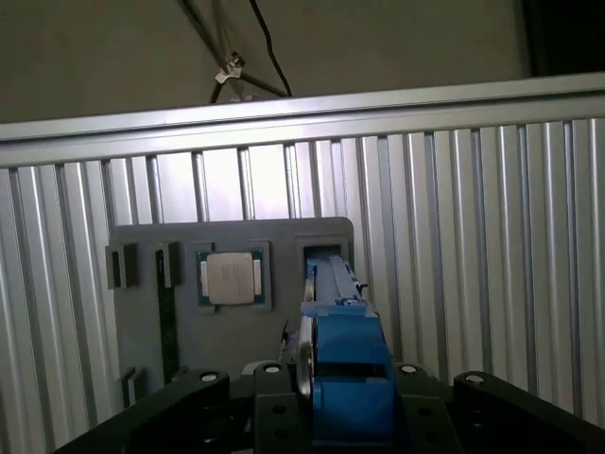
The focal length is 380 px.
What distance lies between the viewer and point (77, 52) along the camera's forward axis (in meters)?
1.154

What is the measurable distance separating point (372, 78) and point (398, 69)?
0.083 meters

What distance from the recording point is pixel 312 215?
0.328 m

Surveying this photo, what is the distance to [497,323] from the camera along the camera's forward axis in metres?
0.327

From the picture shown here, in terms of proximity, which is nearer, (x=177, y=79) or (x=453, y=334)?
(x=453, y=334)

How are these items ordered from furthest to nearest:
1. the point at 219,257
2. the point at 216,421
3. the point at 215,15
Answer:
1. the point at 215,15
2. the point at 219,257
3. the point at 216,421

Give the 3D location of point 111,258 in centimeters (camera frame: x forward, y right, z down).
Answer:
(29.4, -15.1, 2.1)

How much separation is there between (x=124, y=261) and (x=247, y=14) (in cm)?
109.4

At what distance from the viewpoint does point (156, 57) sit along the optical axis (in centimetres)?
115.1

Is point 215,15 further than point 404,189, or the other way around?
point 215,15

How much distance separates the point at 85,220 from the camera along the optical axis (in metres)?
0.324

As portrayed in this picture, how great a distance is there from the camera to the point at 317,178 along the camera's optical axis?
0.328 meters

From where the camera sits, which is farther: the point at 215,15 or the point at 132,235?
the point at 215,15

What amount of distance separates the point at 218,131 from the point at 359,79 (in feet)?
3.062

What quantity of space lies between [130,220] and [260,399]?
27.1cm

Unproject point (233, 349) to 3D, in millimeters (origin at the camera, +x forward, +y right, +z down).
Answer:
(313, -57, 98)

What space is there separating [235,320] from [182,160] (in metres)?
0.145

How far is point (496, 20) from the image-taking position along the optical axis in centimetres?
114.7

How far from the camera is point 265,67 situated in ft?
3.735

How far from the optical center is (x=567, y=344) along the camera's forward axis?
0.326 metres

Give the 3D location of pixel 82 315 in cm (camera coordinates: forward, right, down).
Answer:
(32.4, -19.1, 7.2)

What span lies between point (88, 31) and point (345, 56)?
2.644 feet

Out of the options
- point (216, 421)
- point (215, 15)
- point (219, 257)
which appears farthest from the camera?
point (215, 15)
